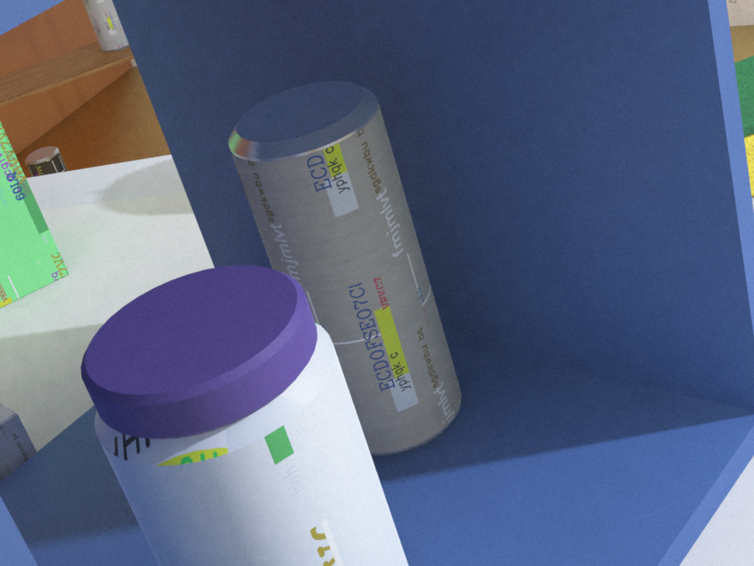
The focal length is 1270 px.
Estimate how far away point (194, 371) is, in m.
0.332
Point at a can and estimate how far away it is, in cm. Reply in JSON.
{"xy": [351, 253], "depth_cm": 42.9}
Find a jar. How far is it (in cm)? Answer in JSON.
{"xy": [236, 427], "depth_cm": 33.4}
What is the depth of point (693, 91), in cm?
38.8
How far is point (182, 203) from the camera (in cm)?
75.1
